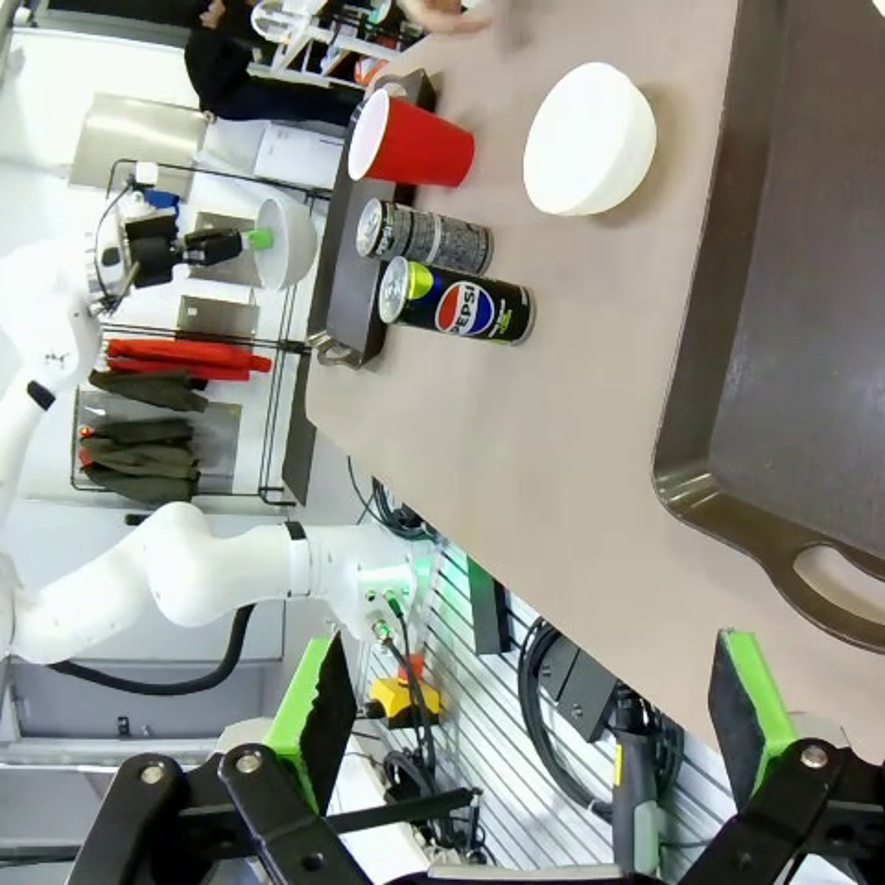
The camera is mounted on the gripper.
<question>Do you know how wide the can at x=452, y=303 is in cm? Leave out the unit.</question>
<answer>4.5</answer>
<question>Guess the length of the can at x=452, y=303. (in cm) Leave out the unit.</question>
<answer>12.4</answer>
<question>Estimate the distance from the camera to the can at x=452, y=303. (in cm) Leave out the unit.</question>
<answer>49.0</answer>
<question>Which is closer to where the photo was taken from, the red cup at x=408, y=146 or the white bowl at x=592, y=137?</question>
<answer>white bowl</answer>
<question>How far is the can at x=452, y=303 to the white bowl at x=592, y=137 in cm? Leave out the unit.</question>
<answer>16.2</answer>
